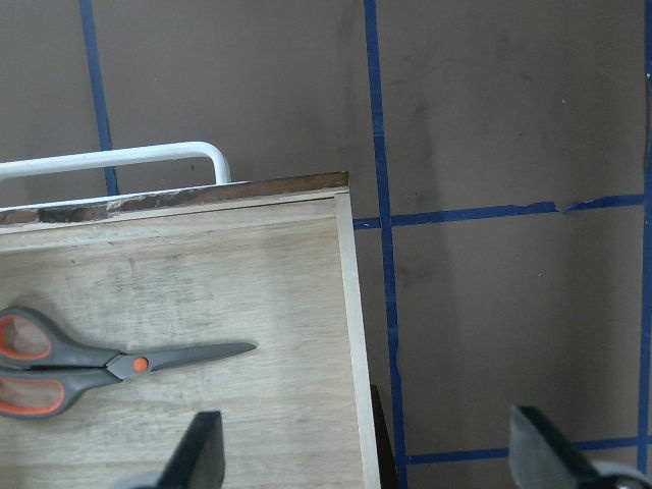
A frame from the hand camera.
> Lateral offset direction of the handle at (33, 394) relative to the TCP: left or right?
Left
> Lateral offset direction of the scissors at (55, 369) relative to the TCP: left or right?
Left
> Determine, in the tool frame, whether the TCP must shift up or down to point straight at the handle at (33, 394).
Down
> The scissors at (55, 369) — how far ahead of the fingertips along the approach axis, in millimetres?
171 mm
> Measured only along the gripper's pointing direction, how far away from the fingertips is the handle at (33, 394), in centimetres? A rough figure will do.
17 cm
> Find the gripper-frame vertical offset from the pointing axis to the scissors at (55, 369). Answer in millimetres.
46 mm down
